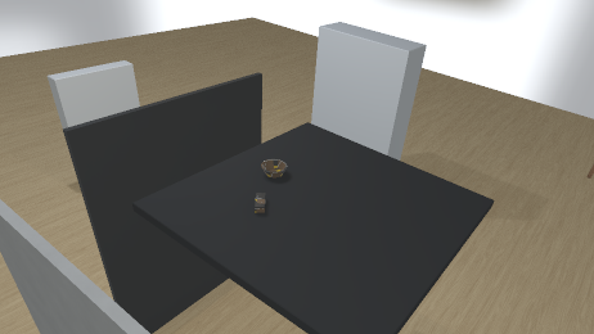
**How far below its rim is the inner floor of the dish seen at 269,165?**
2.6 cm

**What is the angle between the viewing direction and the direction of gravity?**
59°

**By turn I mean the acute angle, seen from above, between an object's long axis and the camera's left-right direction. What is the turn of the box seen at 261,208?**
89°

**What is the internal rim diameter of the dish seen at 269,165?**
7.5 cm

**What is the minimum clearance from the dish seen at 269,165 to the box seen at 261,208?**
10.1 cm

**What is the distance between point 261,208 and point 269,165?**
23.5 cm

